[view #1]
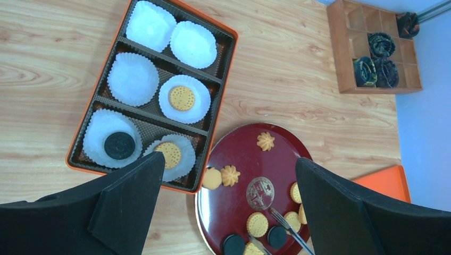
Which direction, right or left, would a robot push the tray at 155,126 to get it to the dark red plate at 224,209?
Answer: right
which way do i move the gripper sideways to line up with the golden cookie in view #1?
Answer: left
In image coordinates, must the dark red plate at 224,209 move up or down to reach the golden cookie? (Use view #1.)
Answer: up
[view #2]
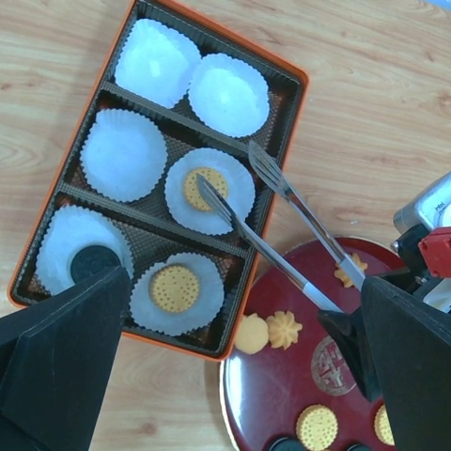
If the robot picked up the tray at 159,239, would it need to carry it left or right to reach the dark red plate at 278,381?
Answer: right
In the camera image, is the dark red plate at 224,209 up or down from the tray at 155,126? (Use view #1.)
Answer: down
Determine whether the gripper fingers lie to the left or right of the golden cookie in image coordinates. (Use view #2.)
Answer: right
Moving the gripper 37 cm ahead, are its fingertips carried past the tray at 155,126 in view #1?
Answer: yes
